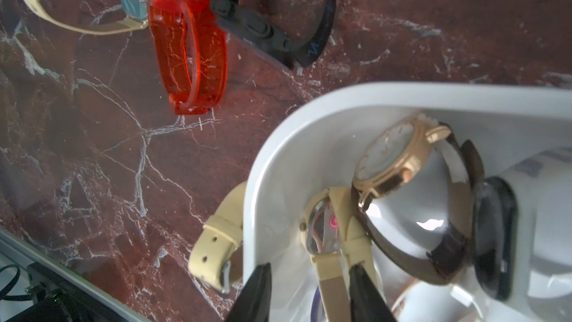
Q: What lateral offset separates the gold watch seen at (396,156) from the gripper's fingertips?
1) 3.5 centimetres to the right
2) 3.5 centimetres to the left
A: 1)
Q: What's the remaining forward stroke to the gold watch seen at (396,156)?
1) 3.2 centimetres
2) 2.0 centimetres
A: 2)
